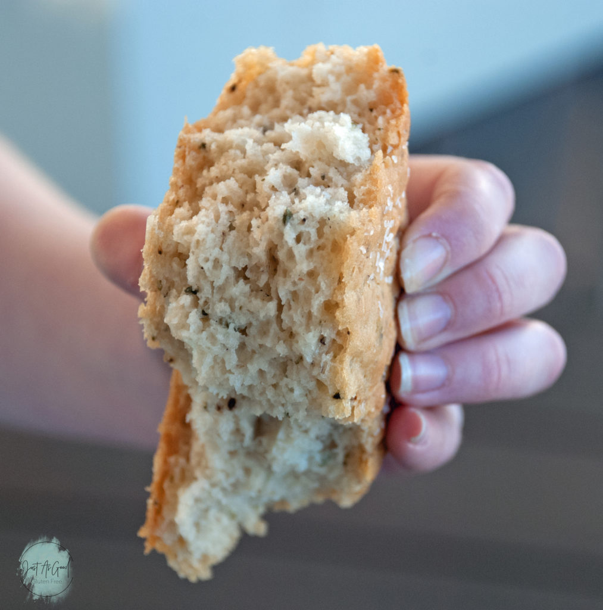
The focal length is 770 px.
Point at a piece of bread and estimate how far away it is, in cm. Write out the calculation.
Position in the image: (274, 297)
Edges: (208, 575), (322, 48)
Apparent size = sqrt((322 - 208)**2 + (575 - 48)**2) = 539 px
Real size ~ 11.0 cm
Depth = focal length * real size / apparent size = 770 * 11.0 / 539 = 15.7 cm
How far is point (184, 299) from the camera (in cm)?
15.0
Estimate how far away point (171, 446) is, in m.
0.185
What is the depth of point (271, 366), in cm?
15.7
